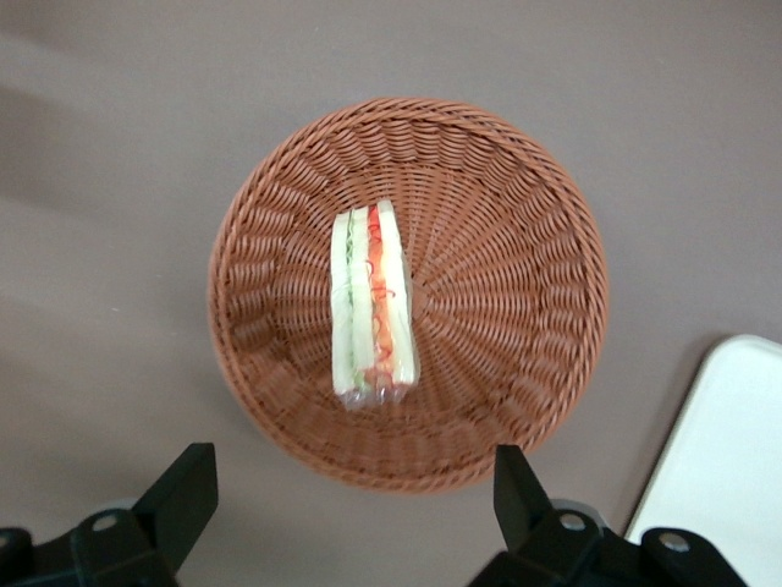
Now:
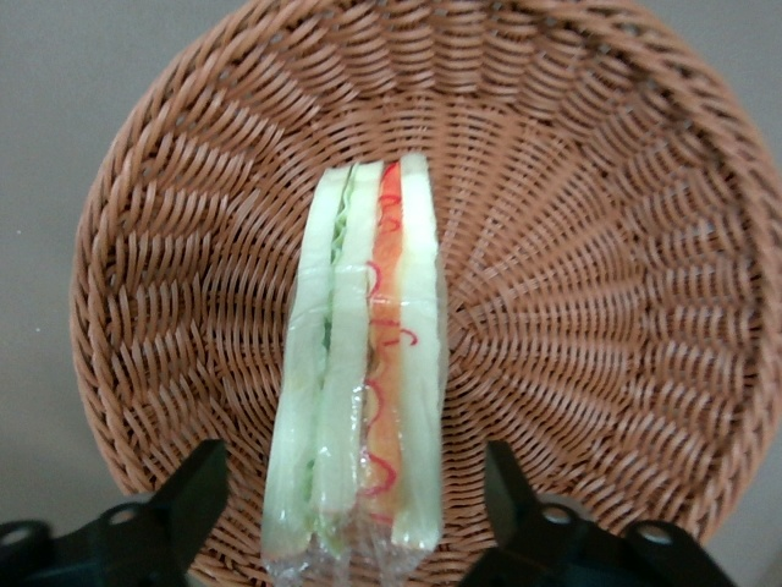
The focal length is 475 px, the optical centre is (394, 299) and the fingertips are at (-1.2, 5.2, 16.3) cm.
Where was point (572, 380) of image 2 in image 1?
[498, 318]
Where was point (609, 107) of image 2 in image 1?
[488, 160]
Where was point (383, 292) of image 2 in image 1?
[375, 274]
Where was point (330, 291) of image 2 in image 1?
[349, 277]
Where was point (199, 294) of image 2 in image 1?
[271, 296]
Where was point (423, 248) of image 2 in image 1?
[394, 250]
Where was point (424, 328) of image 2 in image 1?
[396, 286]
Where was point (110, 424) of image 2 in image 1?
[235, 371]
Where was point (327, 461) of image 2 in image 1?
[359, 351]
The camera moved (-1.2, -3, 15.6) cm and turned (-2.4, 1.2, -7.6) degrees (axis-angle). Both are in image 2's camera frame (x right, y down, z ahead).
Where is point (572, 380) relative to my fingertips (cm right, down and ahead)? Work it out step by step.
Same point in image 1: (498, 318)
Lens distortion: small
Without the rotation = (498, 318) rotated by (2.4, -1.2, 7.6) degrees = (485, 311)
Disparity in x = 485 − 572 = -87 px
Pixels from centre = 485 − 394 = 91 px
Depth = (focal length × move right − pixels from centre × move ahead) ÷ disparity = (475 × (-1.2) − 91 × 15.6) ÷ (-87) = (-570 − 1419.6) ÷ (-87) = -1989.6 ÷ (-87) = 22.9 cm
Right of the camera = (x − centre x) × depth ÷ focal length = (572 − 394) × 22.9 ÷ 475 = 8.6 cm
Down from the camera = (y − centre y) × depth ÷ focal length = (380 − 299) × 22.9 ÷ 475 = 3.9 cm
From the fingertips = (right, down, depth) − fingertips = (8.6, 3.9, 22.9) − (-1.2, 5.2, 16.3) = (9.8, -1.3, 6.6) cm
Between the fingers? no
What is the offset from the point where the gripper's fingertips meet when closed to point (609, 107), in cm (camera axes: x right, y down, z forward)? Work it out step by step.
Same point in image 1: (488, 160)
Lens distortion: small
Without the rotation = (488, 160) rotated by (2.4, -1.2, 7.6) degrees = (498, 152)
Disparity in x = 498 − 609 = -111 px
Pixels from centre = 498 − 394 = 104 px
Depth = (focal length × move right − pixels from centre × move ahead) ÷ disparity = (475 × (-1.2) − 104 × 15.6) ÷ (-111) = (-570 − 1622.4) ÷ (-111) = -2192.4 ÷ (-111) = 19.8 cm
Right of the camera ≈ 9.0 cm
Down from the camera ≈ -8.1 cm
From the fingertips = (right, down, depth) − fingertips = (9.0, -8.1, 19.8) − (-1.2, 5.2, 16.3) = (10.2, -13.3, 3.5) cm
Between the fingers? no
